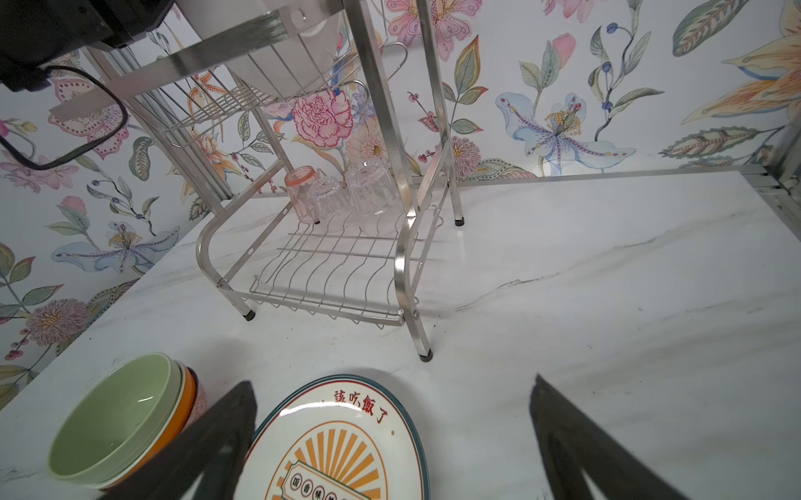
> For someone looking through this camera's viewfinder, is the orange bowl at pixel <186, 411> on their right or left?
[1] right [2] left
2
> Which vertical rule-of-thirds line is the green bowl at pixel <113, 424> nearer to: left or right?
[1] left [2] right
1
> If we cropped this photo down to only its right half, would the part of the orange bowl at pixel <186, 411> still be in it?
[1] no [2] yes
1
